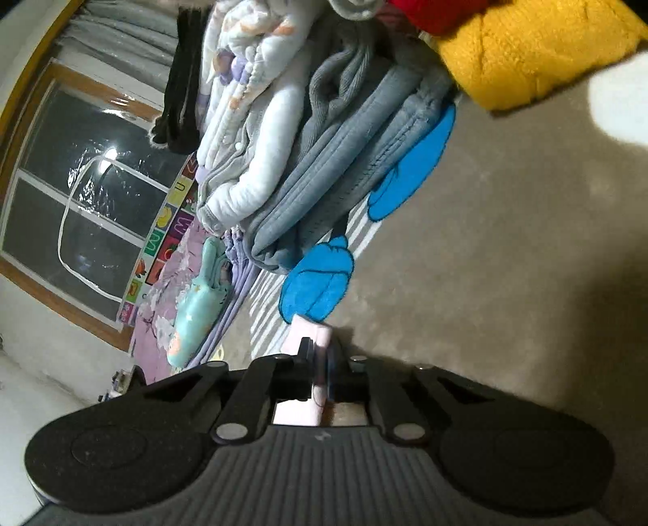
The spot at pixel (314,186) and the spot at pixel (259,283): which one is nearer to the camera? spot at pixel (314,186)
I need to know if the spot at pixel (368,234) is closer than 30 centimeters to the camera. yep
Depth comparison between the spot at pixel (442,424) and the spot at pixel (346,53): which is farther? spot at pixel (346,53)
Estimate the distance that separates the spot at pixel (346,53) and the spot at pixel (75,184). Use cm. 202.8
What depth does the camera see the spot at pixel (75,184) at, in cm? 138.0
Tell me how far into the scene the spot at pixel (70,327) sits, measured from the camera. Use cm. 159.6
